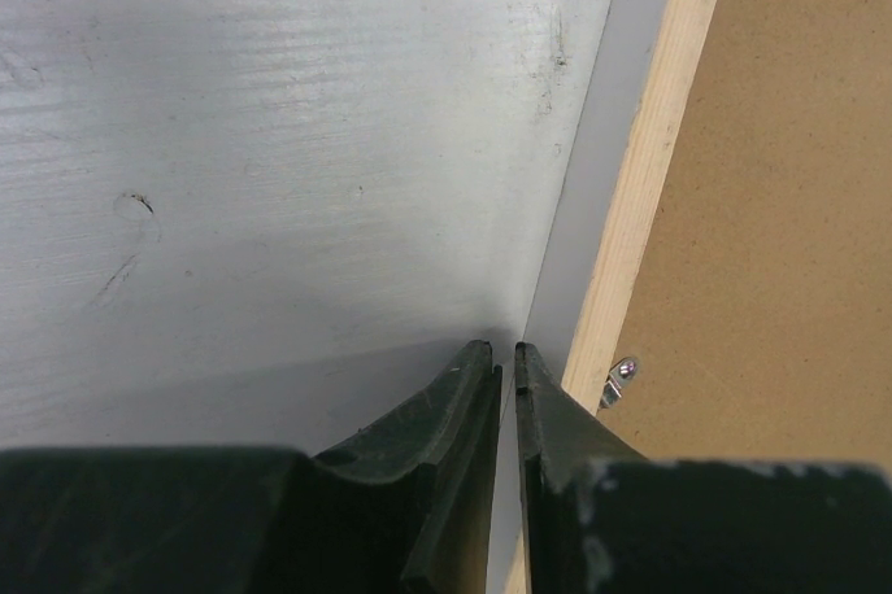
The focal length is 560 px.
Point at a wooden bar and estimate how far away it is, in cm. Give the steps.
Position in the image: (638, 192)
Edges: (617, 180), (660, 192)
Size in the image = √((660 − 617)² + (192 − 180)²) = 45 px
True size ≈ 1.1 cm
Distance = focal length × true size ÷ size in the image = 560 × 1.1 ÷ 45 = 13.7 cm
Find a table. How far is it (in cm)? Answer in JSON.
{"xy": [235, 166], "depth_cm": 10.9}
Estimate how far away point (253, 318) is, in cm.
11.8
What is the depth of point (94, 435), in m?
0.109
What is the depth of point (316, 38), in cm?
10.9
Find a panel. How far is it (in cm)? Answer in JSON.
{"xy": [858, 231], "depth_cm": 18.4}
